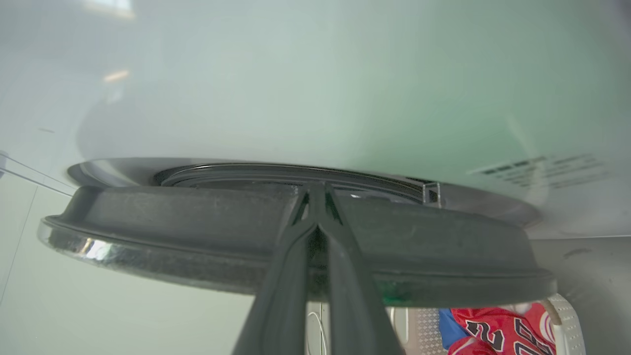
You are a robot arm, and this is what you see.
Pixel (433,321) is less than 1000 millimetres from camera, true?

Yep

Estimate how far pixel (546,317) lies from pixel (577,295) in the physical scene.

66 millimetres

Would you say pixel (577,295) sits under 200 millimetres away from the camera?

Nope

